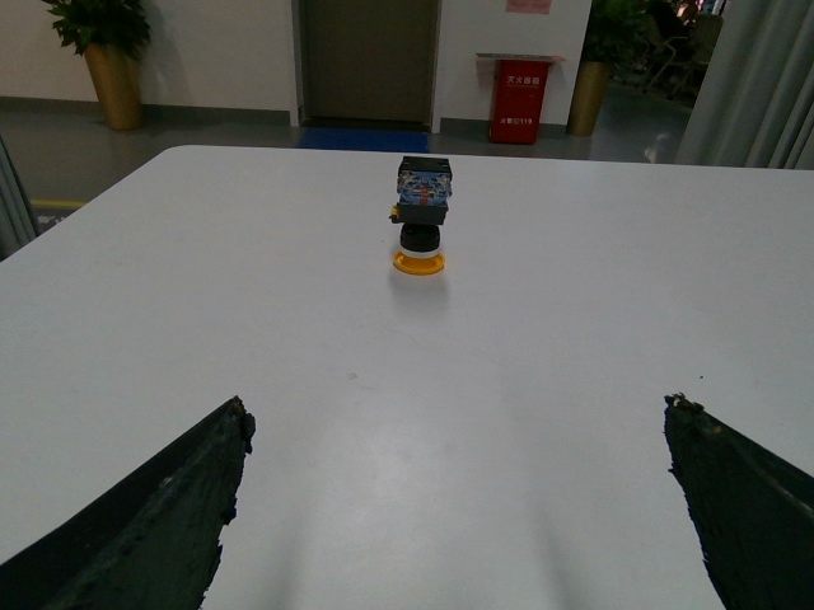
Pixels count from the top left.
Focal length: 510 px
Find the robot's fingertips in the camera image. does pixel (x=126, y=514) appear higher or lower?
Lower

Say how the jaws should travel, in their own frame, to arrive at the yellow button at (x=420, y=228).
0.1 cm to the right, then 6.1 cm down, then 27.1 cm forward

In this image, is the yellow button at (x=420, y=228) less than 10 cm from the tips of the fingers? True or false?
False

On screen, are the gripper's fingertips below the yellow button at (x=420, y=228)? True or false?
True

